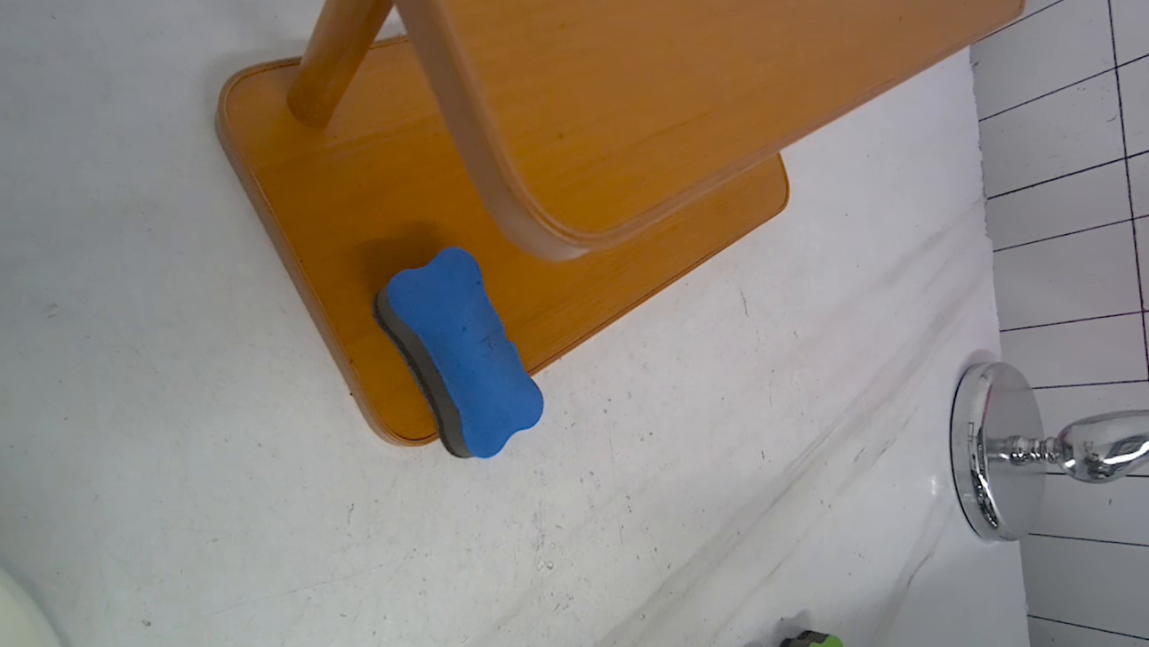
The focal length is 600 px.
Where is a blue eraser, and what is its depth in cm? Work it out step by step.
Pixel: (438, 318)
Edge pixels: (416, 269), (505, 441)
Apparent size = sqrt((505 - 416)^2 + (441 - 269)^2) = 194 px
Physical size ≈ 6.7 cm
Depth = focal length * physical size / apparent size = 600 * 6.7 / 194 = 20.7 cm
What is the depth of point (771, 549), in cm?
35.9
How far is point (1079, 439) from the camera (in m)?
0.48
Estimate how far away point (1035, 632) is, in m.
0.63
